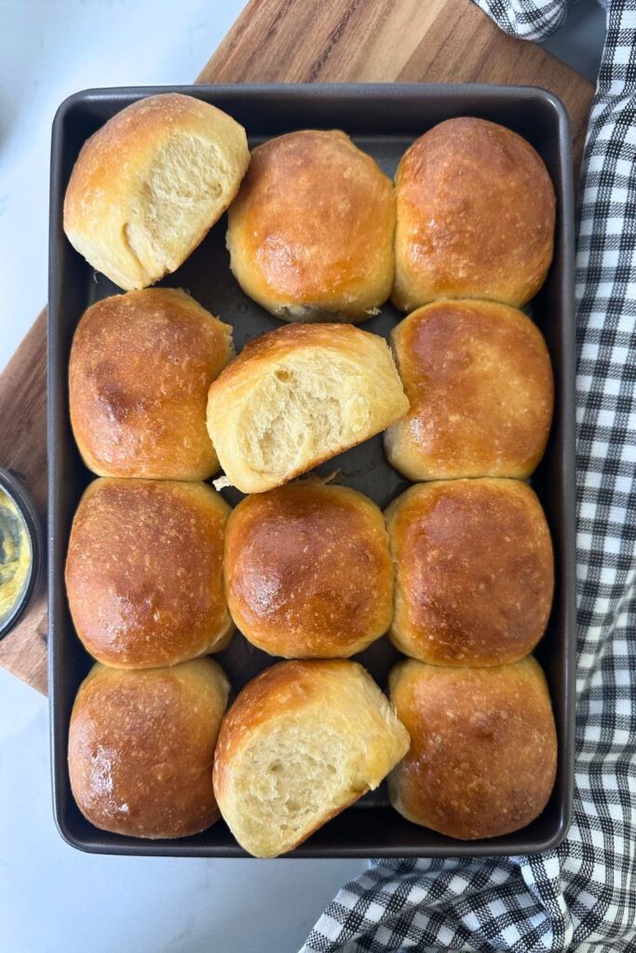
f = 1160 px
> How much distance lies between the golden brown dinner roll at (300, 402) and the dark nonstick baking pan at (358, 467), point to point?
3.3 in.
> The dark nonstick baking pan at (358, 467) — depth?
21.9 in.
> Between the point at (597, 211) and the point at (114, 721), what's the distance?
12.6 in.
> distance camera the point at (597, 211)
21.3 in.
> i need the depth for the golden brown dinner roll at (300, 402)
19.0 in.
